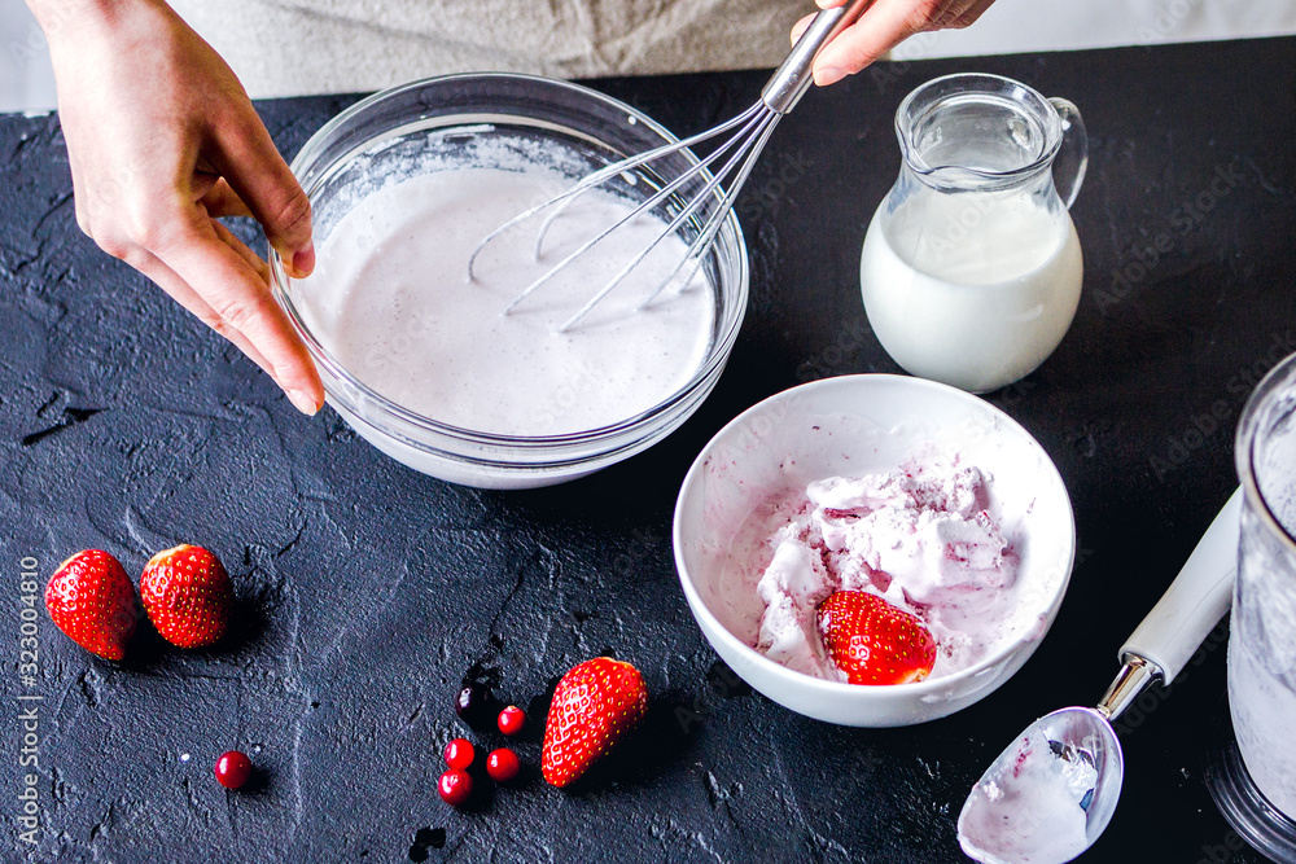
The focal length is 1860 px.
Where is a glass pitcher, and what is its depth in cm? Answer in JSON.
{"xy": [976, 232], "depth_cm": 67.6}
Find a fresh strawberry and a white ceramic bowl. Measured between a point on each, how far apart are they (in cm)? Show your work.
Fresh strawberry: pixel (590, 716), depth: about 63.5 cm
White ceramic bowl: pixel (876, 448), depth: about 68.4 cm
Difference in the image plane: about 13.8 cm
Depth difference = 68.4 - 63.5 = 4.9 cm
Straight-line distance = sqrt(difference in the image plane^2 + depth difference^2) = sqrt(13.8^2 + 4.9^2) = 14.6 cm
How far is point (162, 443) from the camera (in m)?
0.708
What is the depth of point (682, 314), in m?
0.726
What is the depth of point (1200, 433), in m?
0.709
